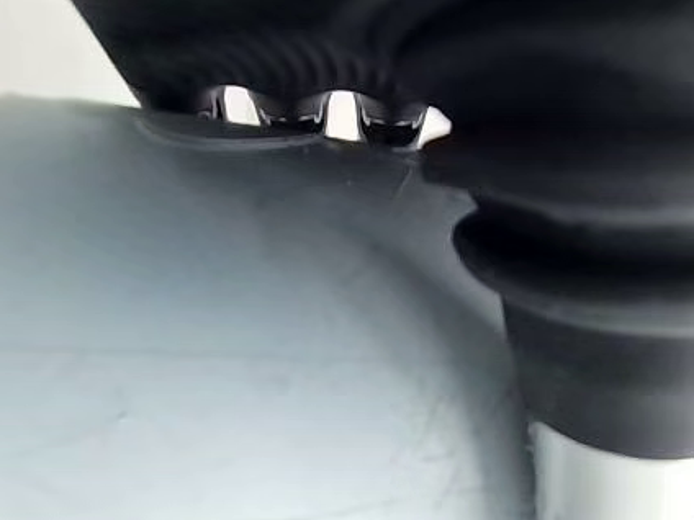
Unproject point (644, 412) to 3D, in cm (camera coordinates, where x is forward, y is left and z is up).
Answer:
(5.7, -3.7, -1.9)

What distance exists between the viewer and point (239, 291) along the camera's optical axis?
76 mm

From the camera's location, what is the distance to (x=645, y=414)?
57 millimetres

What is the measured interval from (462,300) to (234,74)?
0.192 feet

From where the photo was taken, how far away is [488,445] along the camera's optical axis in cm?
7.6

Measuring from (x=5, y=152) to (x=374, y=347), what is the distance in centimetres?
6.5

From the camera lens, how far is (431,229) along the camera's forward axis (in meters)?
0.08

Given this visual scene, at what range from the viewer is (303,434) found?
72mm

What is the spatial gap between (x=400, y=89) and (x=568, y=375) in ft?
0.15

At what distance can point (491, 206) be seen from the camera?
0.212 feet

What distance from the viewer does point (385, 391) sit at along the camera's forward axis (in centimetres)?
7.4

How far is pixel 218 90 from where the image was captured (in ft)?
0.35

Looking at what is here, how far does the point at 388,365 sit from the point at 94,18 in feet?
0.25

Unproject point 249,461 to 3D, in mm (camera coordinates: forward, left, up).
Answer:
(71, 14, -29)

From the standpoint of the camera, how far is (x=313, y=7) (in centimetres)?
7.1

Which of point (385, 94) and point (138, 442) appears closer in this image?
point (138, 442)

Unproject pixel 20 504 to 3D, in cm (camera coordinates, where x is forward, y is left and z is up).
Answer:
(7.0, 4.3, -3.2)

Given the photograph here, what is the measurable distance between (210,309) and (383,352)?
2.6cm

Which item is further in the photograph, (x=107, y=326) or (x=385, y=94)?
(x=385, y=94)

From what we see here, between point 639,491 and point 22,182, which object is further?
point 22,182

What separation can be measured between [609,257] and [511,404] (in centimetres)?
3.4
